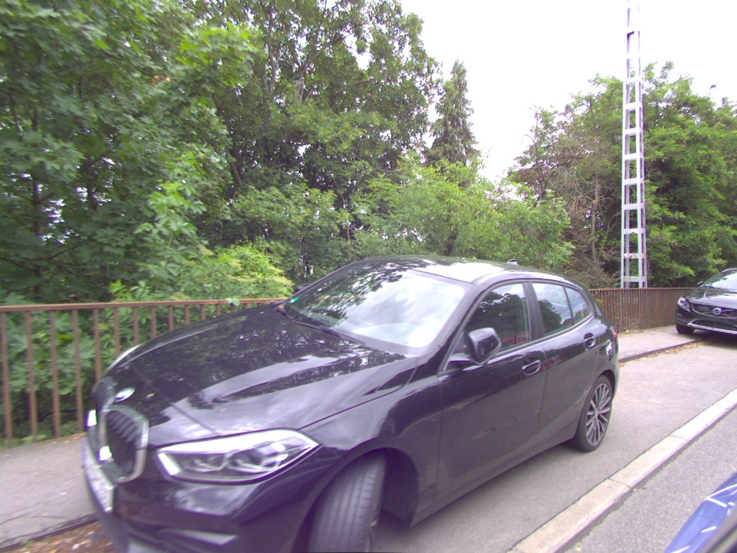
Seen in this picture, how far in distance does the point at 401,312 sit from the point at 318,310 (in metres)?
1.06

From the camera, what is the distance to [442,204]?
9.91 meters

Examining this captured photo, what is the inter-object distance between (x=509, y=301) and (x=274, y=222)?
879 cm

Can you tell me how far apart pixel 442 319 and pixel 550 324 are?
1.08 meters

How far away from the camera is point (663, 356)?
7.72 meters

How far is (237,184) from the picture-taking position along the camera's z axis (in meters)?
14.3

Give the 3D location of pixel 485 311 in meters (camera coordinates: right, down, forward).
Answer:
(0.87, 0.25, 3.45)

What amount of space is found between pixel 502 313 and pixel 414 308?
3.11 ft

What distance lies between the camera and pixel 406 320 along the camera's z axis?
4.08 meters

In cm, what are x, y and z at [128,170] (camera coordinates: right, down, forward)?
(-264, -112, 492)

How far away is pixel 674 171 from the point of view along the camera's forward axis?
17281 mm

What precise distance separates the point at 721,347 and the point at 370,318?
838 cm

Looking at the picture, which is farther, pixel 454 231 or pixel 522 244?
pixel 522 244

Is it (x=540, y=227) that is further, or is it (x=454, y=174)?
(x=540, y=227)

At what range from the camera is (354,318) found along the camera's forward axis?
4.03 meters

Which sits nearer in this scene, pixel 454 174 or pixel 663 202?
pixel 454 174

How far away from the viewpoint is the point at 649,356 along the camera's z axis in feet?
25.1

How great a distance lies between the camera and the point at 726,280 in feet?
37.4

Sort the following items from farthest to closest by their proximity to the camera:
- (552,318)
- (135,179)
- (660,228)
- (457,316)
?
1. (660,228)
2. (135,179)
3. (457,316)
4. (552,318)

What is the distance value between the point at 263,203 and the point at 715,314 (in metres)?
10.1

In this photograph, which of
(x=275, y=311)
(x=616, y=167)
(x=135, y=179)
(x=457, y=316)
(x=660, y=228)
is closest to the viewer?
(x=275, y=311)

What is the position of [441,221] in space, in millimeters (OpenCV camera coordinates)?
(1875, -1355, 11873)

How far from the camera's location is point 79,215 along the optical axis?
222 inches
